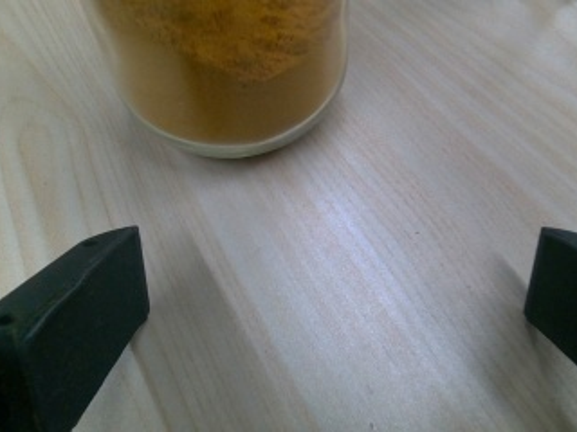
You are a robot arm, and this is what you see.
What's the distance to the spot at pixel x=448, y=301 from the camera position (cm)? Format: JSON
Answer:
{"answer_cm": 12.8}
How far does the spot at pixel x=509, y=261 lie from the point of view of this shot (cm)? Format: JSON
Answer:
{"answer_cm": 13.4}
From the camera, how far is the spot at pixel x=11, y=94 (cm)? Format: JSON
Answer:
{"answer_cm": 17.5}
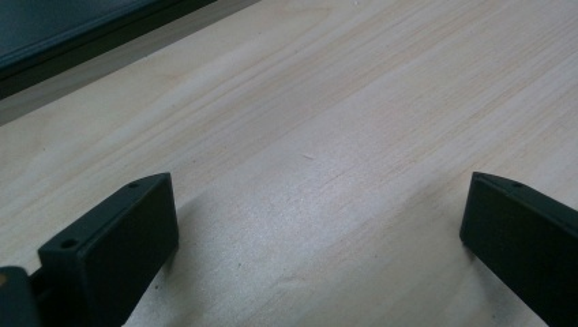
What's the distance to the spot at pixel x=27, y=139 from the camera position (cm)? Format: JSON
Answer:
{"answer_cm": 13.0}
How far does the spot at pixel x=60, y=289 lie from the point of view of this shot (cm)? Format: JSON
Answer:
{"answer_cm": 5.3}
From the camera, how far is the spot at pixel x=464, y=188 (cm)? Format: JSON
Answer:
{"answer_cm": 12.3}
